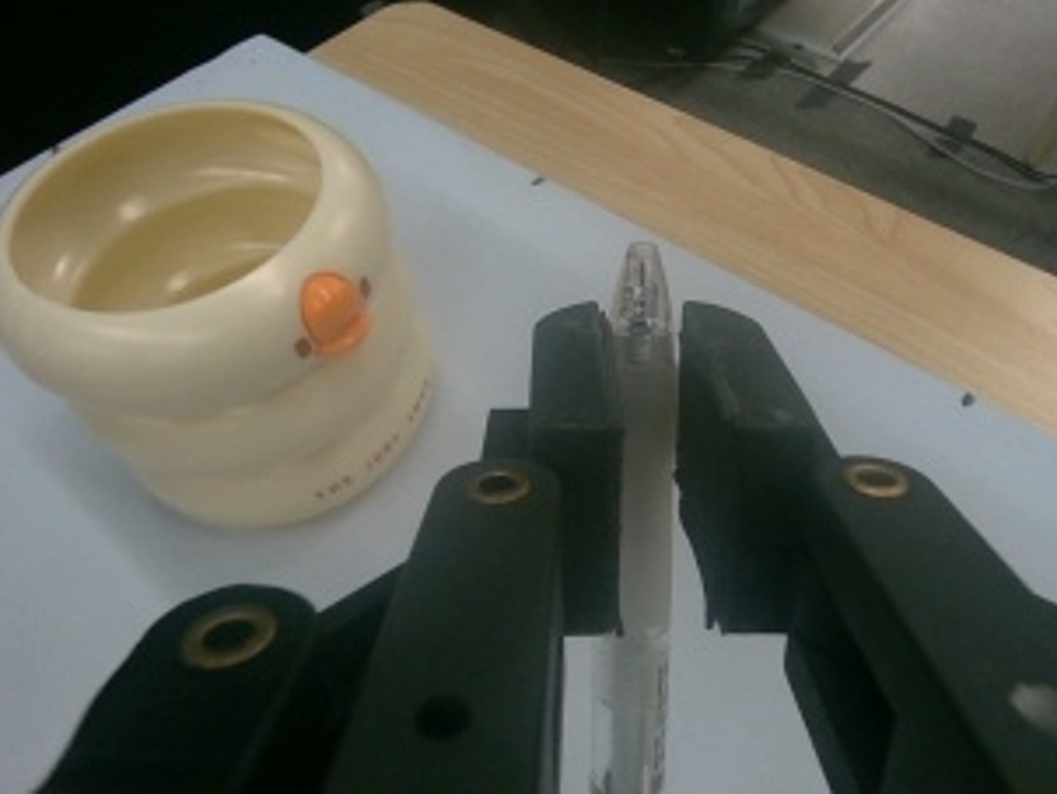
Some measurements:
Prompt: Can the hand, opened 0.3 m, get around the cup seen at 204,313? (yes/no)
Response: yes

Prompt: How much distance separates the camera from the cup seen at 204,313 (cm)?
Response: 17.2 cm

